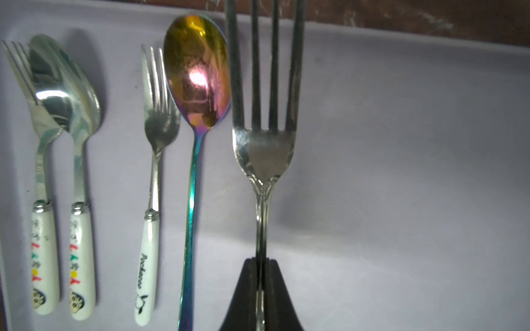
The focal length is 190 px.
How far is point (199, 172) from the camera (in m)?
0.12
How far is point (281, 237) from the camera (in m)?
0.13
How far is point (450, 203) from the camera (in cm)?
11.4
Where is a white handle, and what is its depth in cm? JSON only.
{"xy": [81, 245], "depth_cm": 13.0}
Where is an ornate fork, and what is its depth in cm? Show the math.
Pixel: (163, 114)
Opposite edges: (155, 296), (161, 50)
Size in the image = sqrt((161 - 155)^2 + (296 - 50)^2) = 246 px
Actual size ≈ 15.7 cm
Depth = focal length * actual size / size in the image = 190 * 15.7 / 246 = 12.1 cm
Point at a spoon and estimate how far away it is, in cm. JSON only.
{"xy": [196, 61], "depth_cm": 9.5}
